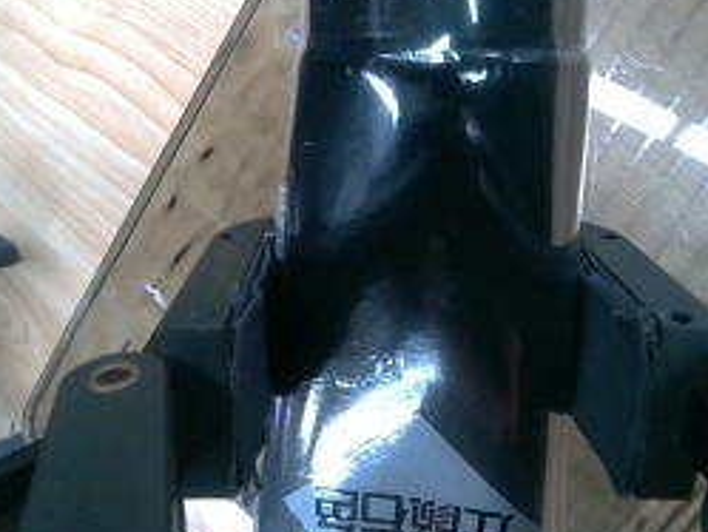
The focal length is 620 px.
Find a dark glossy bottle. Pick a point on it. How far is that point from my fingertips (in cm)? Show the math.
Where the fingertips would meet: at (409, 266), depth: about 11.2 cm
Dark glossy bottle: at (422, 322), depth: about 7.9 cm
Forward = object depth - fingertip depth = 7.9 - 11.2 = -3.3 cm
Right of the fingertips: about -0.1 cm
Down from the fingertips: about 0.5 cm
Total distance = sqrt(forward^2 + right^2 + down^2) = sqrt((-3.3)^2 + (-0.1)^2 + 0.5^2) = 3.3 cm
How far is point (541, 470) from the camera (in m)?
0.081
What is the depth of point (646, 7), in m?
0.183
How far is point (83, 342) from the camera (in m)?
0.171
